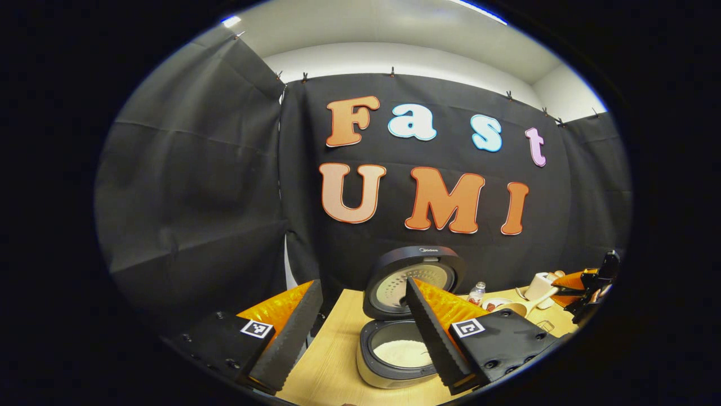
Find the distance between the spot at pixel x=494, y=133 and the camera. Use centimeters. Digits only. 65.0
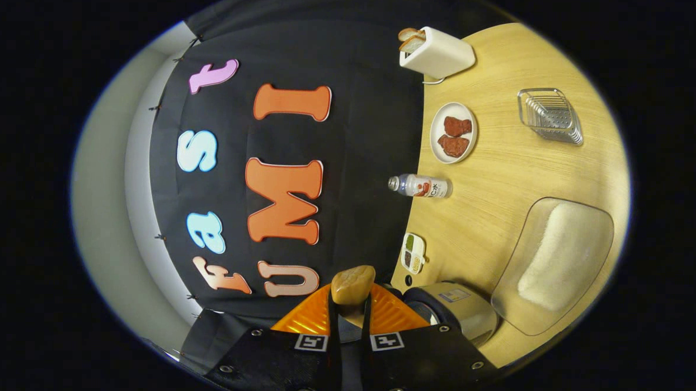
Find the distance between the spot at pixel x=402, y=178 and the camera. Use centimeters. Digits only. 46.8
